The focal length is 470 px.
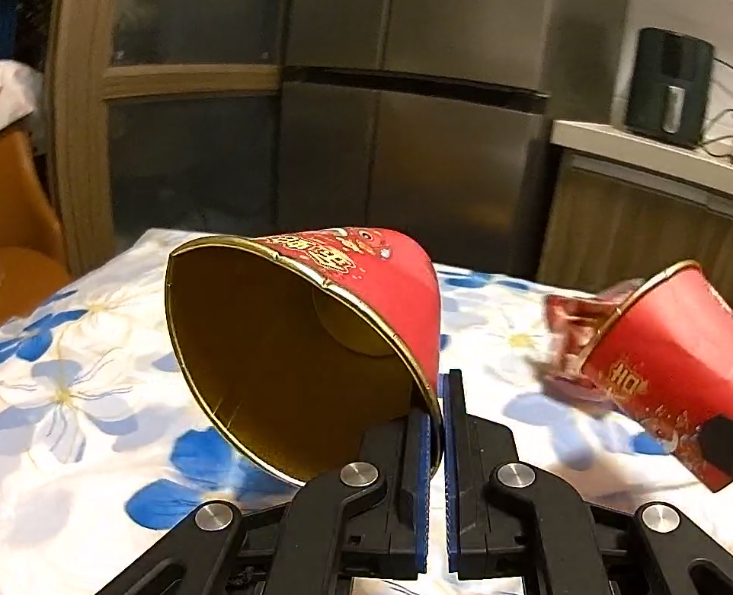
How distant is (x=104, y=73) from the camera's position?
81.5 centimetres

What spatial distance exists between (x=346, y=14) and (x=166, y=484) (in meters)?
1.037

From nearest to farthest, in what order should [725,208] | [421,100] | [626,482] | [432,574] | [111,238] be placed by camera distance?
1. [432,574]
2. [626,482]
3. [725,208]
4. [421,100]
5. [111,238]

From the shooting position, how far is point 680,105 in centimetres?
85.5

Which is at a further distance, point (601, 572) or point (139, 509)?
point (139, 509)

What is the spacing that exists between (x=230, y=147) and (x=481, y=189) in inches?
27.81

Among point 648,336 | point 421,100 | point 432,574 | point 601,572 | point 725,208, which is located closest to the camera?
point 601,572

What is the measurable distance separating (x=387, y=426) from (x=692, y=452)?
12.4 centimetres

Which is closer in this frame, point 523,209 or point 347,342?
point 347,342

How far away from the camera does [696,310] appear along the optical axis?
147mm

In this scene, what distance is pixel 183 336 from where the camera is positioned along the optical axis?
0.420 feet

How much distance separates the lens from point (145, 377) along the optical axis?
273 mm

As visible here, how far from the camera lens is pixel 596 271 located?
888mm

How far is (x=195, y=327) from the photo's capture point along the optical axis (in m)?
0.132

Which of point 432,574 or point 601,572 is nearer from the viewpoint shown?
point 601,572

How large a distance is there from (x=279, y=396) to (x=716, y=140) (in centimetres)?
134.6

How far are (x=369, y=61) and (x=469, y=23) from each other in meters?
0.255

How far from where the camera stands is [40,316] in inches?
13.16

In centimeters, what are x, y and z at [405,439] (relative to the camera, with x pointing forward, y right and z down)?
(9.5, 0.8, 3.0)

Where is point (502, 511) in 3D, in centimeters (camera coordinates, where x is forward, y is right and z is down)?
(7.3, 2.3, 3.8)

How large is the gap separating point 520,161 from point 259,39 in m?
0.827

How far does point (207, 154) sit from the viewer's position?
1145 mm

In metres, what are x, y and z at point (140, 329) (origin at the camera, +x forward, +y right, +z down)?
(0.321, -0.171, 0.026)
